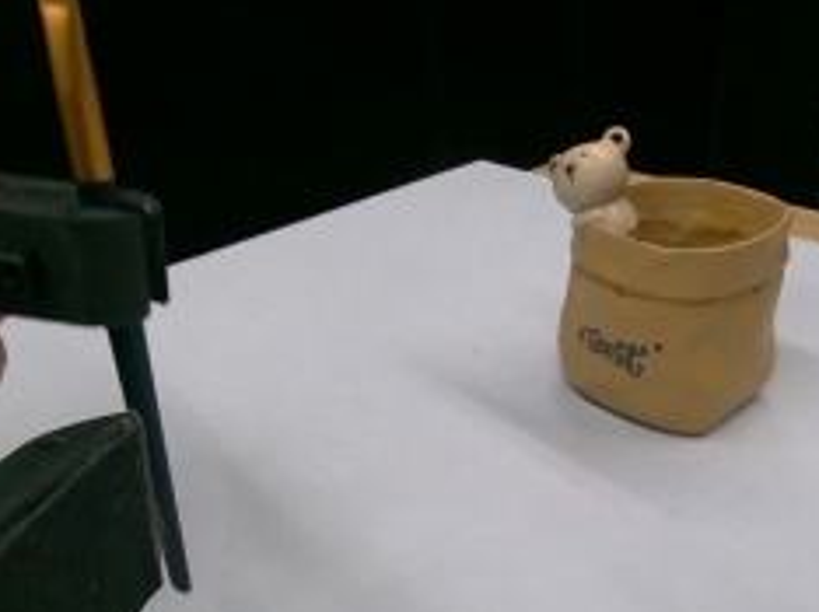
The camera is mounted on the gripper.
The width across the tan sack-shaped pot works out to 2.9 inches.
